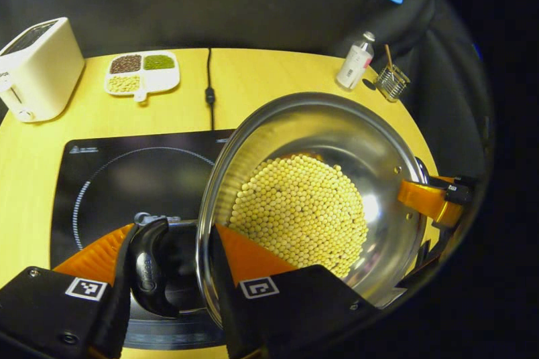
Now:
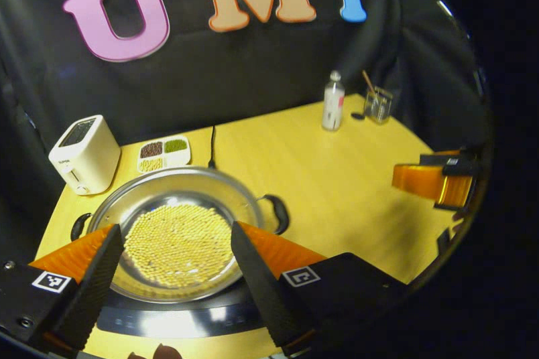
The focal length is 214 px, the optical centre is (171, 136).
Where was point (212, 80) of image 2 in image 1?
out of view
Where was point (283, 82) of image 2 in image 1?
[303, 24]
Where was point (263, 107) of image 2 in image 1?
[273, 43]
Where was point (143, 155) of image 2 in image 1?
[113, 69]
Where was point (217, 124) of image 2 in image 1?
[215, 47]
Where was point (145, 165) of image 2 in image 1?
[115, 83]
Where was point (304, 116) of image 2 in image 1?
[317, 65]
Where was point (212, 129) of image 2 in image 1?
[208, 51]
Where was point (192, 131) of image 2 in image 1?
[183, 49]
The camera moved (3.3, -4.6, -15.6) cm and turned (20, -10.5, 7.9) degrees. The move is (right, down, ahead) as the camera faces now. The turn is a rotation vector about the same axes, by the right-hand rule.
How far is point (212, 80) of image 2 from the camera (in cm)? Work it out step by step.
Match in image 1: out of view, so can't triangulate
Depth ≈ 61.6 cm
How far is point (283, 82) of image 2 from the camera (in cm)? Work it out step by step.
Match in image 1: (303, 24)
Lens distortion: too large to triangulate
Depth ≈ 61.3 cm
